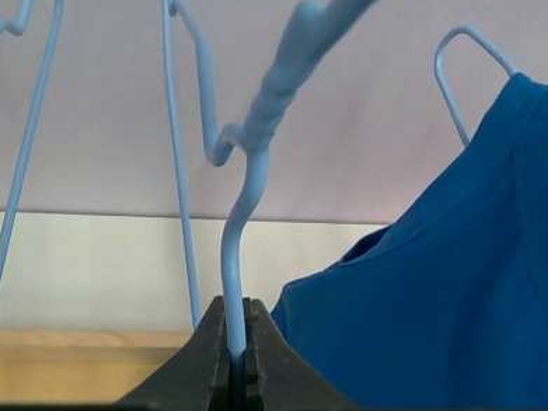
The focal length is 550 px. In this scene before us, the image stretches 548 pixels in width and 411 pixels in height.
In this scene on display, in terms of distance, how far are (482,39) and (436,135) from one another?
0.140 meters

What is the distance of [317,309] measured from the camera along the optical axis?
401mm

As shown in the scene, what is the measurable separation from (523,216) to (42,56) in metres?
0.384

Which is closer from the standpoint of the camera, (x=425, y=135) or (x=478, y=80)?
(x=478, y=80)

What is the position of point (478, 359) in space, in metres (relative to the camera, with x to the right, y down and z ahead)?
(0.113, 0.085, 0.301)

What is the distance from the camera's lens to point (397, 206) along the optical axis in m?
0.749

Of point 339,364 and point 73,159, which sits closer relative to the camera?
point 339,364

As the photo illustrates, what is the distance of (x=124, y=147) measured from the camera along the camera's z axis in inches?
21.98

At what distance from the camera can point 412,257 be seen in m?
0.326

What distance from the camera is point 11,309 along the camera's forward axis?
55.2 cm

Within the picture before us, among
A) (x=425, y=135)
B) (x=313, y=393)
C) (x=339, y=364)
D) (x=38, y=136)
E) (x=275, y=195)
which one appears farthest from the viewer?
(x=275, y=195)

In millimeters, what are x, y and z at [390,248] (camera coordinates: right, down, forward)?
(71, 27, 336)

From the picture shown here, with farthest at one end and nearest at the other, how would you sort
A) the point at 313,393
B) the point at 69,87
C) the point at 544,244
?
the point at 69,87 > the point at 544,244 > the point at 313,393

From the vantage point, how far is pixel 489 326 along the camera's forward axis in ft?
0.955

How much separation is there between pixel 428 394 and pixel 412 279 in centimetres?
7.4

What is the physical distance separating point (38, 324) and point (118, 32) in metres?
0.309

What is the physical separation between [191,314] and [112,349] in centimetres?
11.2

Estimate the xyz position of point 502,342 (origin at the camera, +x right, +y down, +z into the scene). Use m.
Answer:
(0.118, 0.071, 0.283)

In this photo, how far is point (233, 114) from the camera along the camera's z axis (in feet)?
1.781

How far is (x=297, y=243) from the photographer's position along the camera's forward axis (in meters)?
0.715

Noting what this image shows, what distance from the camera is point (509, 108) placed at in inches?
10.84

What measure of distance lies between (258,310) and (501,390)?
211 millimetres
